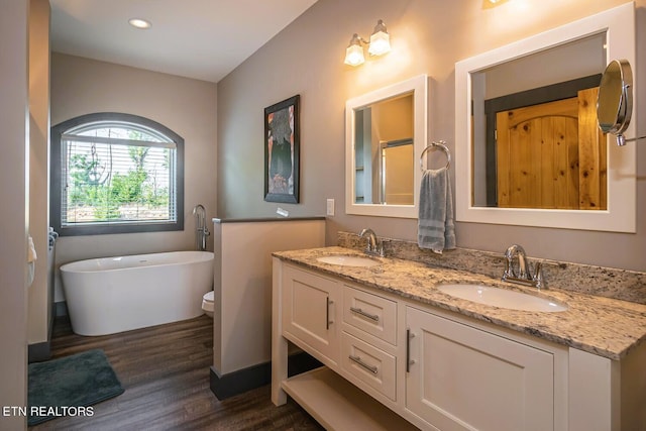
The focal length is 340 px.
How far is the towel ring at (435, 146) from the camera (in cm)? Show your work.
Opposite edges: (419, 156), (451, 156)
True span ≈ 16.0 cm
Span in the image = 451 - 419 = 32 px
Depth = focal length * true span / span in the image = 340 * 16.0 / 32 = 170.0 cm
